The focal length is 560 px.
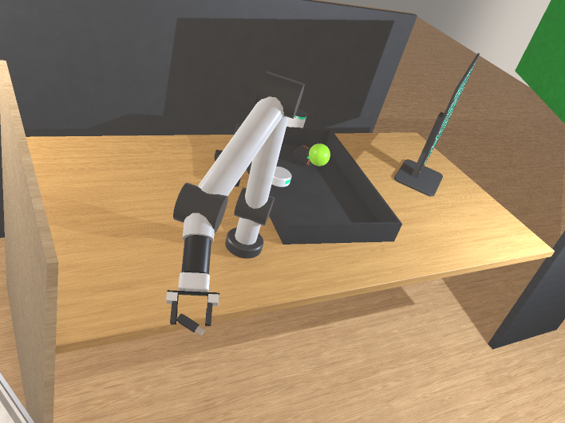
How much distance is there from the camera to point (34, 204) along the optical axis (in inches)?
45.72

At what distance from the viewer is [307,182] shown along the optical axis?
1.994 metres

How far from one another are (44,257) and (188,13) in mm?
1315

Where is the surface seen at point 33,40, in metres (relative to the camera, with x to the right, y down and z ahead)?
(-0.840, -0.580, 1.904)

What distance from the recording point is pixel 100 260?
143.2cm

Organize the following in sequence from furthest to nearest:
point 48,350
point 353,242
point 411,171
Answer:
point 411,171 > point 353,242 > point 48,350

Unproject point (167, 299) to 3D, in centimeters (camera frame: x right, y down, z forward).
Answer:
(-21.8, 16.6, 106.3)

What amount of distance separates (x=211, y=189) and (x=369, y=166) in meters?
1.195

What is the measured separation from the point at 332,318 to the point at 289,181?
2.564 feet

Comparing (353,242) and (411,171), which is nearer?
(353,242)

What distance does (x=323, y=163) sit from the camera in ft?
6.675

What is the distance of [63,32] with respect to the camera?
6.330 ft

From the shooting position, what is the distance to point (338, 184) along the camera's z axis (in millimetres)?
2036

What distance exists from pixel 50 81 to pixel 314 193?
102.8 cm

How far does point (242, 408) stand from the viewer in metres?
1.952

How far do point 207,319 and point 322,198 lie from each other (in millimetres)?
946

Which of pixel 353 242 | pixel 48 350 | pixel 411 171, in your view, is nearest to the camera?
pixel 48 350

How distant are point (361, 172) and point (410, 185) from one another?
0.265m

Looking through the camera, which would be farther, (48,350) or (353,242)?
(353,242)

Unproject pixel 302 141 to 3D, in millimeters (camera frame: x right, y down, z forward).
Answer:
(81, -277, 2203)

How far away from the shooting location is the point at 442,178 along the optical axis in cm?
227.9

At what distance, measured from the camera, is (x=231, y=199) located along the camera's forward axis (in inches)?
70.57
